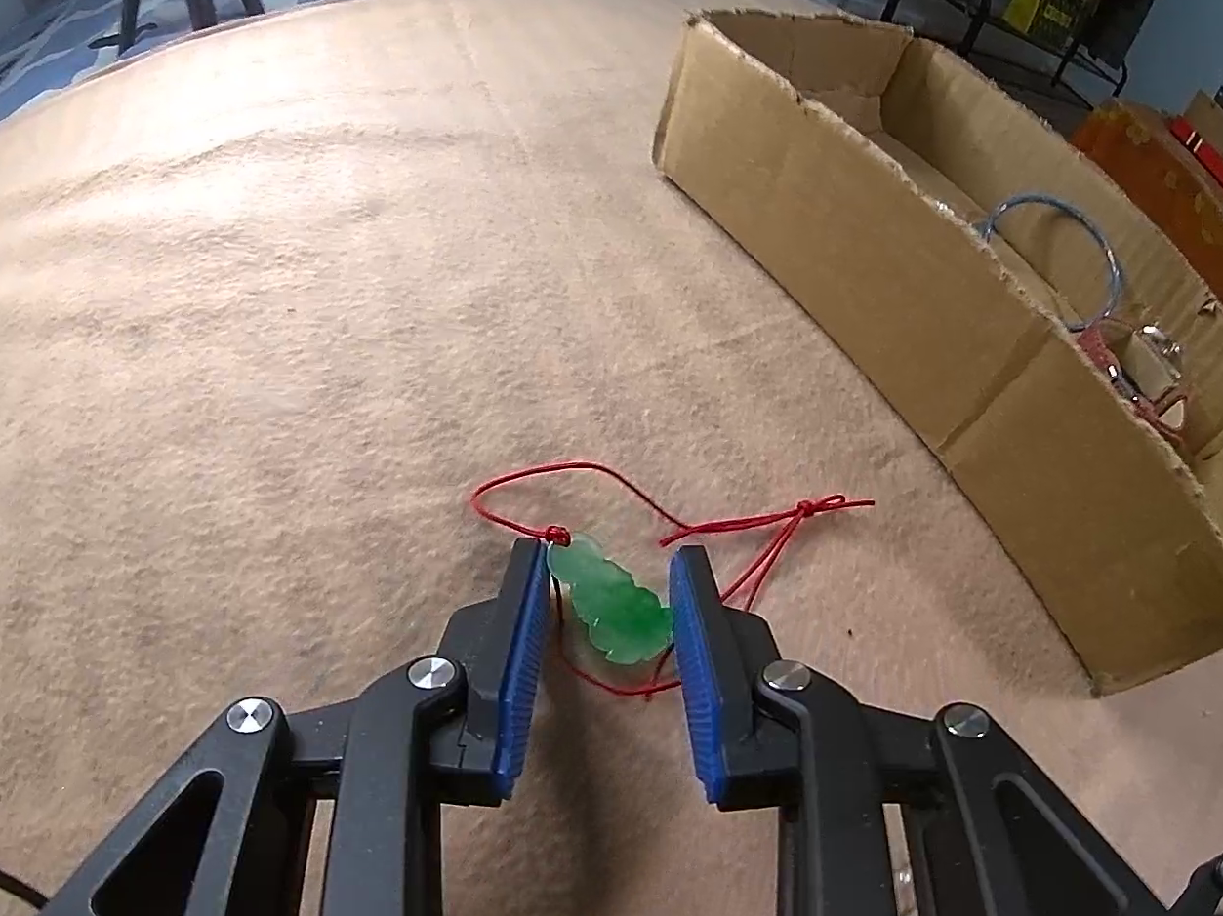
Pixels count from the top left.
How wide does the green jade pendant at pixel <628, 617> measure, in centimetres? Roughly 1.4 centimetres.
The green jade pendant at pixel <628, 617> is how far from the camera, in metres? Maybe 0.117 metres.
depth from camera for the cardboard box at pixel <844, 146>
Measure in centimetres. The depth is 13.5 centimetres.
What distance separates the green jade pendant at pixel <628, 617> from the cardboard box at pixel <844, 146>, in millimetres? 124 millimetres
